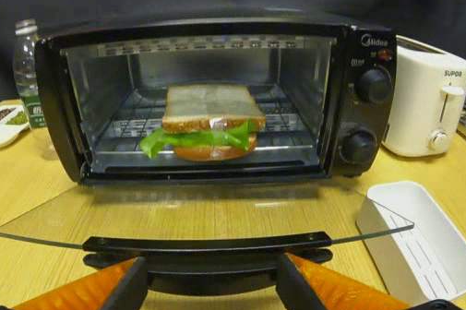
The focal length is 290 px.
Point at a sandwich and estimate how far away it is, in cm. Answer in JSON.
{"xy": [215, 119], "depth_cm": 26.7}
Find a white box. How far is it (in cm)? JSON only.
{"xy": [428, 262], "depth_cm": 18.5}
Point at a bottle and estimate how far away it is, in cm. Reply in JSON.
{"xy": [26, 27], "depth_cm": 28.7}
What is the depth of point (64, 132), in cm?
25.7
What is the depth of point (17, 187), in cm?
30.8
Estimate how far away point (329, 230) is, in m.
0.246
